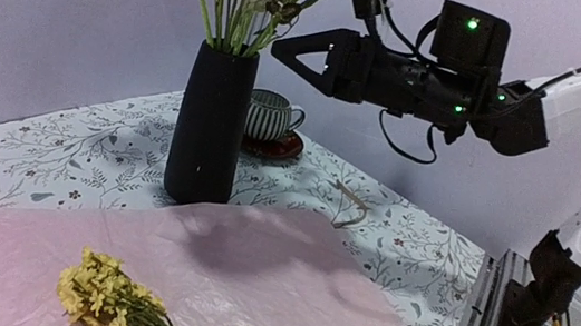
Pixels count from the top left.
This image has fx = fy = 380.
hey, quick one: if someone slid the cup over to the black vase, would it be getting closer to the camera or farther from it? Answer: Closer.
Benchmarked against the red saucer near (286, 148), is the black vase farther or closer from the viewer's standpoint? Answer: Closer.
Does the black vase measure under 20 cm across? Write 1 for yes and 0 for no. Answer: 1
